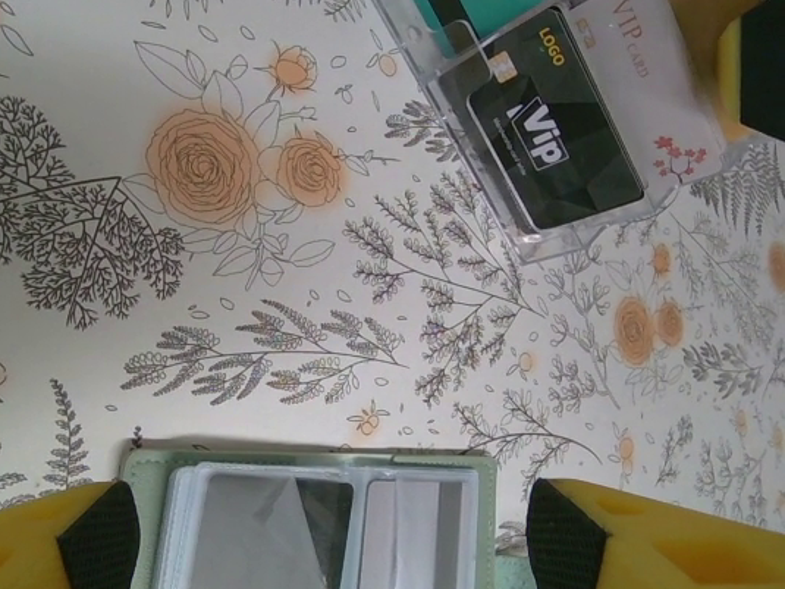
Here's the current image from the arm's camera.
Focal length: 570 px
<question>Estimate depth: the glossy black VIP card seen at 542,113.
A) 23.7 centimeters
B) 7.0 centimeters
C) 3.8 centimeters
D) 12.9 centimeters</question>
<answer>A) 23.7 centimeters</answer>
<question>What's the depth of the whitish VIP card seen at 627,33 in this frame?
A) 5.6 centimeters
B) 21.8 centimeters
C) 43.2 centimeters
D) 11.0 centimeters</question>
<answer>B) 21.8 centimeters</answer>
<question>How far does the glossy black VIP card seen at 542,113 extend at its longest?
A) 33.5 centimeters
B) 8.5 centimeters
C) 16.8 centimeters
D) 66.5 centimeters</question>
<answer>B) 8.5 centimeters</answer>
